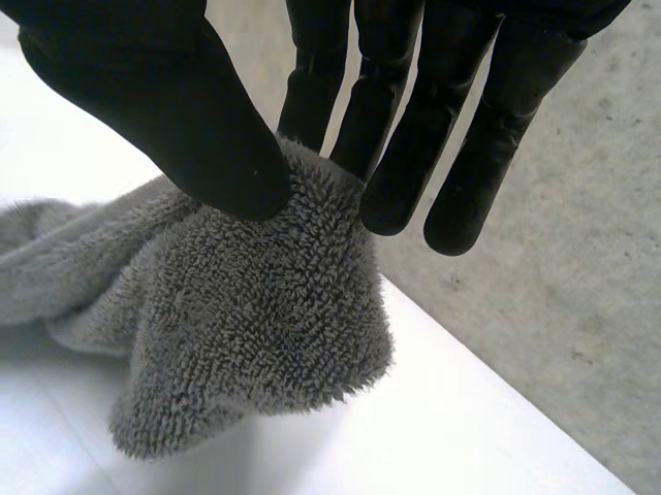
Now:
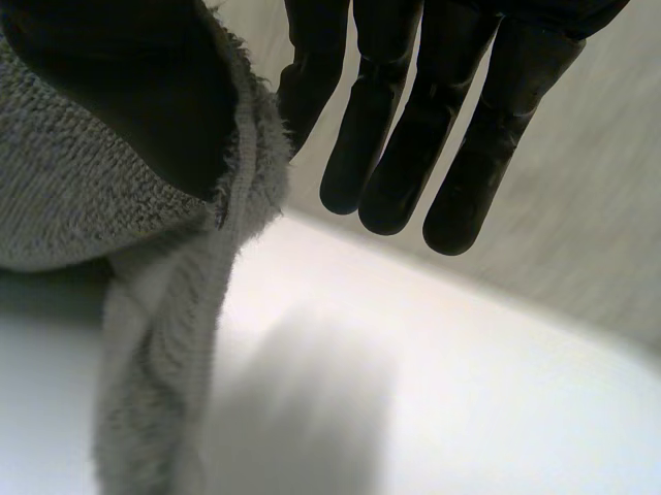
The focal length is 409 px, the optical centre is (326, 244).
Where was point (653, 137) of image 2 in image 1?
out of view
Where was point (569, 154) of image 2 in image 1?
[635, 323]
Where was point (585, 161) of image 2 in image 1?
[648, 335]
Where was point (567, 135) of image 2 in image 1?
[638, 306]
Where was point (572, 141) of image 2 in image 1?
[642, 313]
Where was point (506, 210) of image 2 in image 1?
[557, 347]
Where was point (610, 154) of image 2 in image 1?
out of view
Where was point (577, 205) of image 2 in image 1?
[628, 370]
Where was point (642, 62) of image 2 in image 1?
out of view
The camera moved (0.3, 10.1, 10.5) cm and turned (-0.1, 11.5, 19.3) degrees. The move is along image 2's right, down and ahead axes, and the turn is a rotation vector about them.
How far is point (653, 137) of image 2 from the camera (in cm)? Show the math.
Match in image 1: out of view, so can't triangulate
Depth ≈ 51.6 cm
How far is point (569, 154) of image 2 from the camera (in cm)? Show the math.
Match in image 1: (635, 323)
Lens distortion: small
With the camera's turn undone = (635, 323) rotated by (0.1, -11.5, -19.3) degrees = (530, 232)
Parallax in y = 232 − 154 = 78 px
Pixels from centre = 232 − 244 = -12 px
Depth = (focal length × move down − pixels from centre × move ahead) ÷ parallax = (409 × 10.1 − (-12) × 10.5) ÷ 78 = (4130.9 − (-126)) ÷ 78 = 4256.9 ÷ 78 = 54.6 cm
